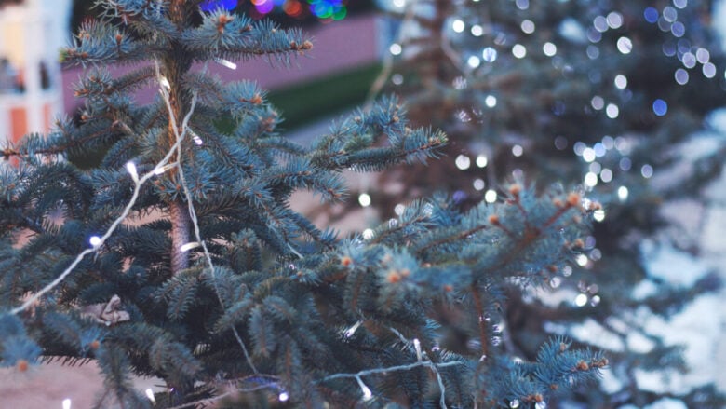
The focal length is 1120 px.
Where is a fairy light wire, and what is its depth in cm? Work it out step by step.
Location: (191, 206)
Edge pixels: (154, 61), (252, 371)
Size in pixels = sqrt((252 - 154)**2 + (371 - 61)**2) = 325 px
Physical size ~ 38.0 cm
Distance = focal length * physical size / size in pixels = 1120 * 38.0 / 325 = 131.0 cm
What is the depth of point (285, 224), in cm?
135.2
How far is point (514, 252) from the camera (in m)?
1.225
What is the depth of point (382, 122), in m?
1.392
